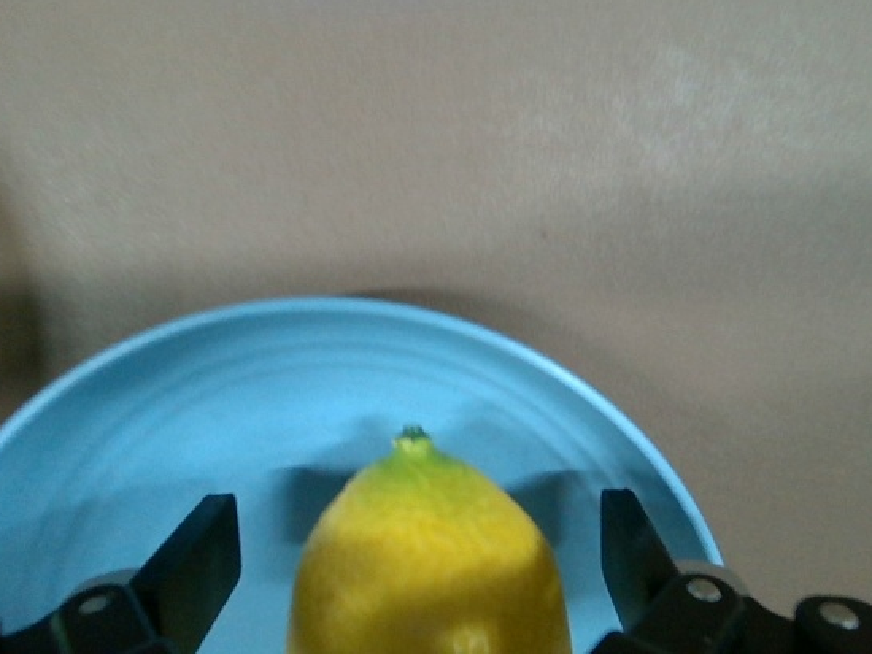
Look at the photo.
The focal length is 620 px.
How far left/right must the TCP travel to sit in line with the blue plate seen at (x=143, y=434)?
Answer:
Something like 6.9 centimetres left.
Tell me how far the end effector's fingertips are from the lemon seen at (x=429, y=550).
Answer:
4.8 centimetres in a straight line.
